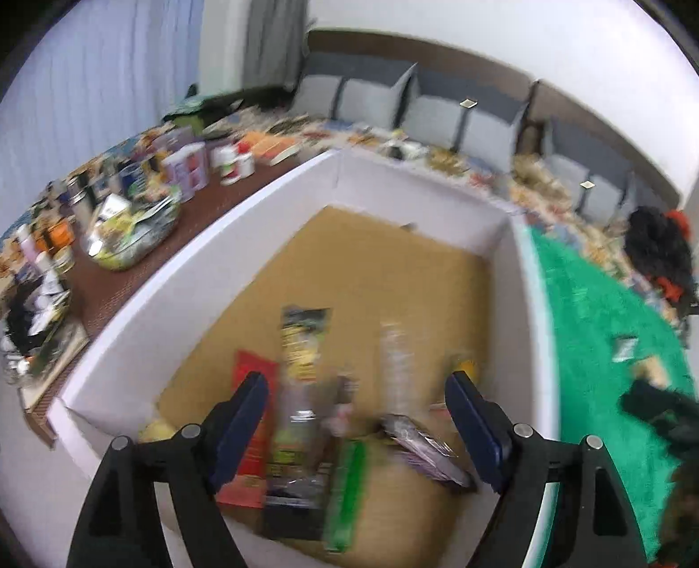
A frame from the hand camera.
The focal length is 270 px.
1. Distance of the spot at pixel (449, 131) from the lens? (in cm)
The depth of the spot at pixel (449, 131) is 103.9 cm.
2. The spot at pixel (578, 277) and the spot at pixel (333, 408): which of them is farther from the lens?
Between the spot at pixel (333, 408) and the spot at pixel (578, 277), the one that lies farther from the camera is the spot at pixel (578, 277).
3. Work out how far the spot at pixel (333, 408) is from the spot at pixel (484, 415). (in cm)
Taking depth into account, the spot at pixel (333, 408) and the spot at pixel (484, 415) are 15.7 cm apart.
